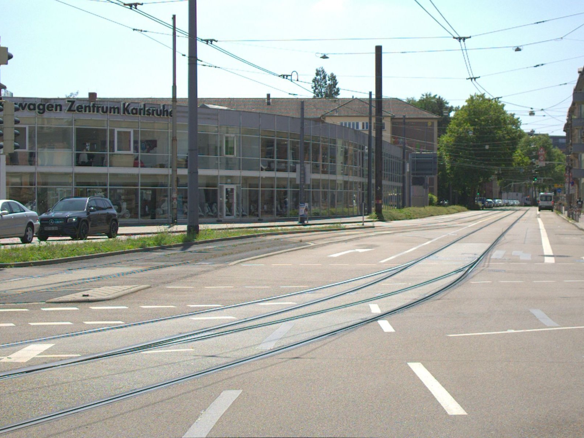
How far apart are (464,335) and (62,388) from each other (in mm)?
5533

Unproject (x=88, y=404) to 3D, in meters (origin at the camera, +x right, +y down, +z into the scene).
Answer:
(-1.51, 1.37, 9.28)

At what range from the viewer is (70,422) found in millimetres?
8408

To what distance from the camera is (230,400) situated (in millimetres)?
9288

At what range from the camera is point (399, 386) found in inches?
389

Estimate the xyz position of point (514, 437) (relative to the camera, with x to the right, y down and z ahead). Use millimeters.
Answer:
(1349, 1315, 7619)

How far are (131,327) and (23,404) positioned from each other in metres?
5.86

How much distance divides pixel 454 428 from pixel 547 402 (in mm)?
1288

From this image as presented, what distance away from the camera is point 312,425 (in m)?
8.15

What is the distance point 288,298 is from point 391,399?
10175mm

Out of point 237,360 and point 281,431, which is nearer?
point 281,431

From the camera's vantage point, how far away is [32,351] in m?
12.2

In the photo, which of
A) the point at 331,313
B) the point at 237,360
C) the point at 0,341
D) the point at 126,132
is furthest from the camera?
the point at 126,132

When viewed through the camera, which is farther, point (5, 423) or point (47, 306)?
point (47, 306)

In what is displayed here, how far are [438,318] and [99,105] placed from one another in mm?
58346

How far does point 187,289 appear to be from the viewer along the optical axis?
67.2 feet

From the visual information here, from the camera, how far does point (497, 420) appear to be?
833cm

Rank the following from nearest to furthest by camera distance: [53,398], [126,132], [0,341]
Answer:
[53,398] < [0,341] < [126,132]

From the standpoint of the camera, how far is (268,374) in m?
10.8

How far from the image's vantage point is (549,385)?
987cm

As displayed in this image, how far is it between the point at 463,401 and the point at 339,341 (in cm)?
437

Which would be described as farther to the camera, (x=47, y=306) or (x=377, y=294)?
(x=377, y=294)

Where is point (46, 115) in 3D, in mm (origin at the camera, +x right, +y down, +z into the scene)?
(-13953, -5827, 70846)
